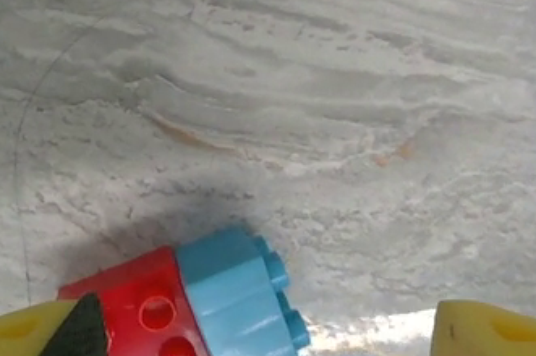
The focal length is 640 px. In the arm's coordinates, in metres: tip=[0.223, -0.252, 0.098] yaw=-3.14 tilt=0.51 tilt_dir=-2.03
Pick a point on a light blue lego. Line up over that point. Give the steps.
Light blue lego: at (243, 314)
Where the gripper would land: (191, 228)
Offset right in the picture ≈ 0.009 m
Offset up in the picture ≈ -0.015 m
Picture right, in the arm's axes = (cos(yaw), sin(yaw)) = (cos(-3.14), sin(-3.14)) = (-1.000, -0.002)
Picture up, in the arm's axes = (-sin(yaw), cos(yaw)) = (0.002, -1.000)
Move = offset right * picture right + offset up * picture up = 0.009 * (-1.000, -0.002) + (-0.015) * (0.002, -1.000) = (-0.009, 0.015) m
New position = tip + move = (0.223, -0.252) + (-0.009, 0.015) = (0.214, -0.237) m
Distance to move = sqrt((-0.009)^2 + 0.015^2) = 0.017 m
Lined up already (within 0.02 m)? 0.017 < 0.02, so yes
